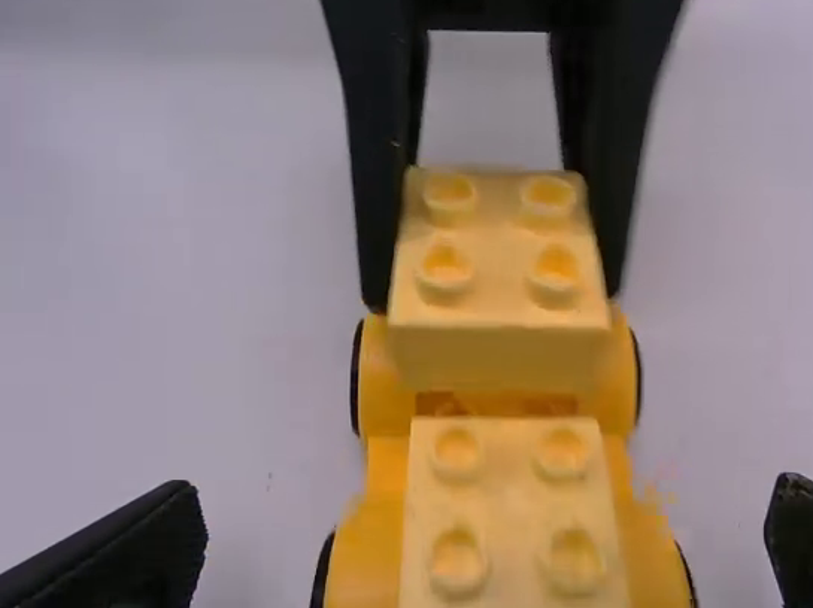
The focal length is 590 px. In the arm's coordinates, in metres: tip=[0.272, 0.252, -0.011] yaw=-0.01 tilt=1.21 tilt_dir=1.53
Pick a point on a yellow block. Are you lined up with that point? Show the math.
Yellow block: pixel (501, 350)
Where the gripper would land if lowered vertically: (483, 510)
Gap right in the picture: about 0.002 m
Gap up in the picture: about 0.013 m
Picture right, in the arm's axes = (cos(yaw), sin(yaw)) = (cos(-0.01), sin(-0.01)) = (1.000, -0.010)
Picture up, in the arm's axes = (-sin(yaw), cos(yaw)) = (0.010, 1.000)
Move = gap right * picture right + gap up * picture up = 0.002 * (1.000, -0.010) + 0.013 * (0.010, 1.000) = (0.002, 0.013) m
Goal = tip + move = (0.272, 0.252) + (0.002, 0.013) = (0.274, 0.265) m
Length of the move = sqrt(0.002^2 + 0.013^2) = 0.013 m
Lined up (within 0.02 m)? 0.013 < 0.02, so yes
